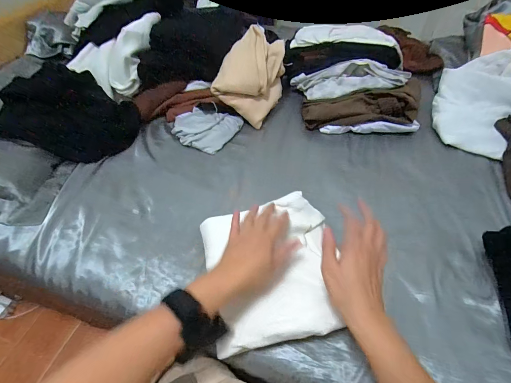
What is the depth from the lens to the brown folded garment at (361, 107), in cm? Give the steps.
Opposite edges: (302, 119), (420, 95)
Physical size parallel to the image plane ≈ 30.5 cm
Size in the image = sqrt((420 - 302)^2 + (119 - 95)^2) = 120 px
Focal length ≈ 280 px
Distance from the camera = focal length * physical size / size in the image = 280 * 30.5 / 120 = 71.2 cm
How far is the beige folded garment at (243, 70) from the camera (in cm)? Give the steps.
Opposite edges: (282, 40), (234, 110)
Physical size parallel to the image plane ≈ 22.1 cm
Size in the image = sqrt((282 - 234)^2 + (110 - 40)^2) = 85 px
Distance from the camera = focal length * physical size / size in the image = 280 * 22.1 / 85 = 72.8 cm
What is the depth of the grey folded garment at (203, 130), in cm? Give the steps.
Opposite edges: (175, 118), (237, 132)
Physical size parallel to the image plane ≈ 16.2 cm
Size in the image = sqrt((237 - 175)^2 + (132 - 118)^2) = 64 px
Distance from the camera = focal length * physical size / size in the image = 280 * 16.2 / 64 = 70.9 cm
